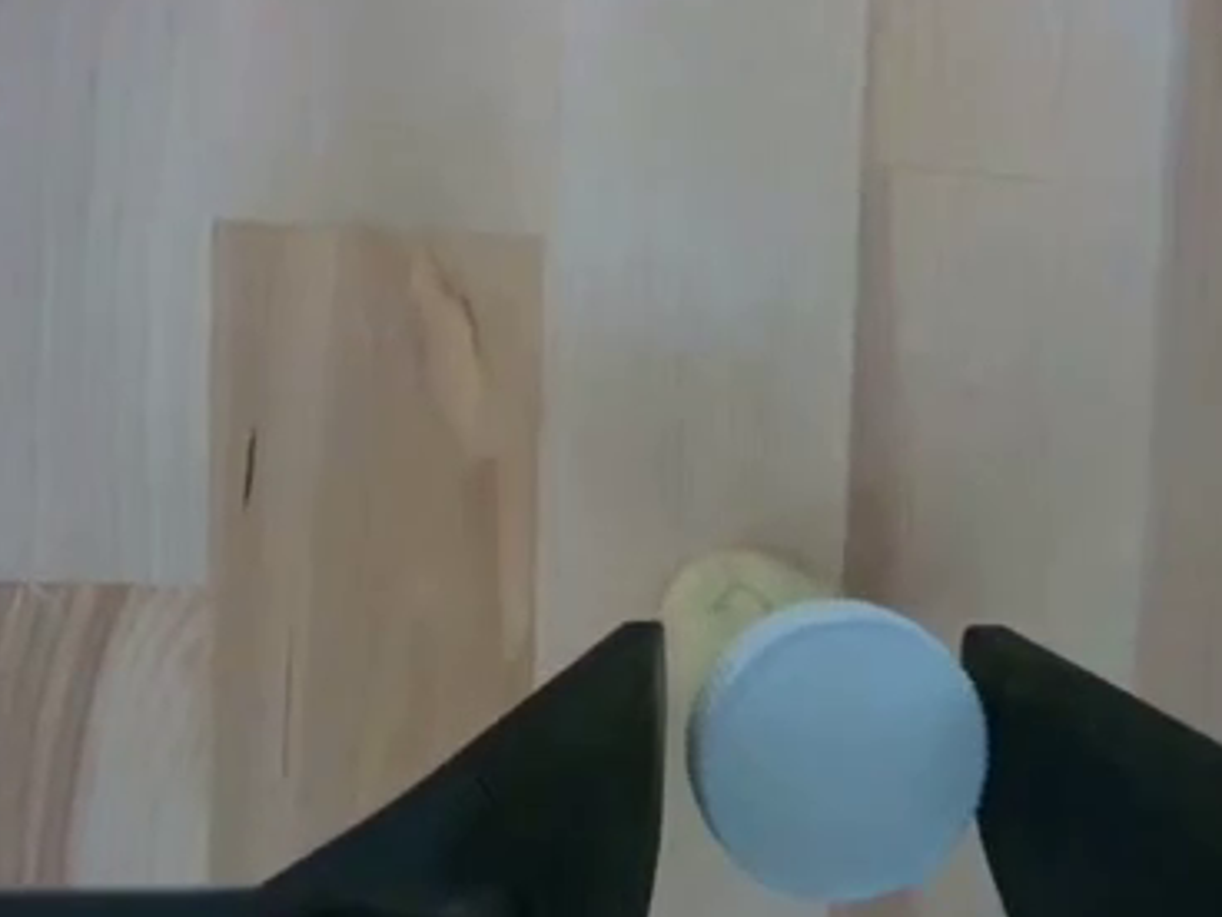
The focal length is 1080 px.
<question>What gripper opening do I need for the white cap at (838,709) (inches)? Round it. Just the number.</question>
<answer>1</answer>
